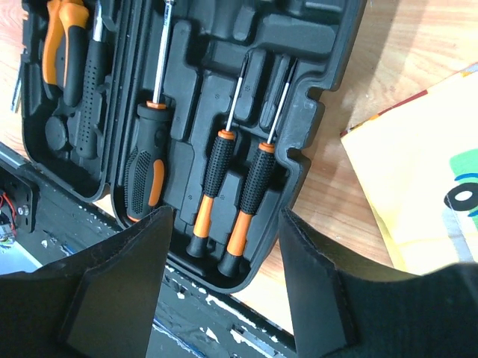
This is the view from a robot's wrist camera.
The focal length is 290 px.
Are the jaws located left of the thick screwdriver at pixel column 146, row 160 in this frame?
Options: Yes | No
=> No
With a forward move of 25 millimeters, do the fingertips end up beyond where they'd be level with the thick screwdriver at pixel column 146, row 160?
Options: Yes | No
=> No
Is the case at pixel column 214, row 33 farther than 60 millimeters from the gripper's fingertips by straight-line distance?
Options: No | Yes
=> Yes
